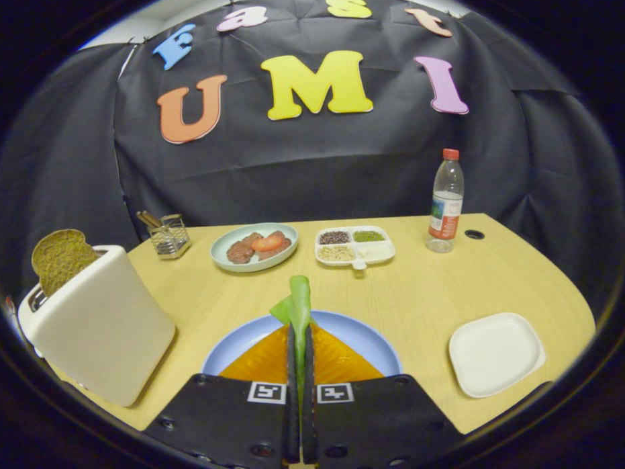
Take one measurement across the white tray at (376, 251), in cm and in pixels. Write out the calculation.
Real size ≈ 16.6 cm
Edges: (314, 247), (394, 247)
Size in pixels = 394 − 314 = 80 px
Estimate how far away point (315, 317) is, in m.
0.239
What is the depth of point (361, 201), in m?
0.709
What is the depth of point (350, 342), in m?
0.209
